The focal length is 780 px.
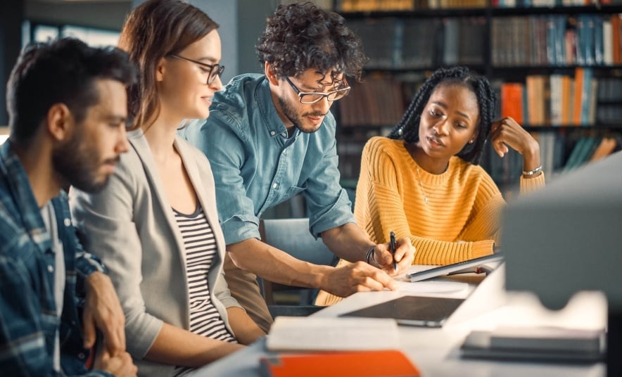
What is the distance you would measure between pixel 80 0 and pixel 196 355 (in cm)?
677

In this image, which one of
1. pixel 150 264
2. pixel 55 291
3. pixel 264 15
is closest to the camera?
pixel 55 291

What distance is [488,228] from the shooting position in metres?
2.58

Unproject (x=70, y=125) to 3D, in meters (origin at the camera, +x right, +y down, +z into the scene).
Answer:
(-0.39, -0.10, 1.26)

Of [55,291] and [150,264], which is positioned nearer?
[55,291]

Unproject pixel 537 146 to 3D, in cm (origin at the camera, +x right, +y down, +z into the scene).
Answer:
(77, -14, 268)

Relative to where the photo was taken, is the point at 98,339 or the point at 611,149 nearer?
the point at 98,339

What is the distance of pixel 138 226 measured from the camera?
1.58m

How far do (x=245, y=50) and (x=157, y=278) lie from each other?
2.55m

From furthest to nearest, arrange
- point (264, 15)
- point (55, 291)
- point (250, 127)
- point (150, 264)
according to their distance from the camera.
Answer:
point (264, 15)
point (250, 127)
point (150, 264)
point (55, 291)

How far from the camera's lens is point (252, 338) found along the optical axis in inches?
71.6

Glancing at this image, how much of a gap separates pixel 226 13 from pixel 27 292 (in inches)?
120

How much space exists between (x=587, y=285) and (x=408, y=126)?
213cm

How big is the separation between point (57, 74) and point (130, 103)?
433mm

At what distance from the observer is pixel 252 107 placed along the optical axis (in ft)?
7.14

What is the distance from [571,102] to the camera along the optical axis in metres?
4.33

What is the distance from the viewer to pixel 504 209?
649 mm

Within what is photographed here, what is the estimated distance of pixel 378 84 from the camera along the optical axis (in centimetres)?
454

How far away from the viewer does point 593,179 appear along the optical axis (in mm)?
751

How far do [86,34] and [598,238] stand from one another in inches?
298

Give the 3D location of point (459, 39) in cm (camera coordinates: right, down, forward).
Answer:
(84, -84, 444)

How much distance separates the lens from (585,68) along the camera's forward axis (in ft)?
14.2
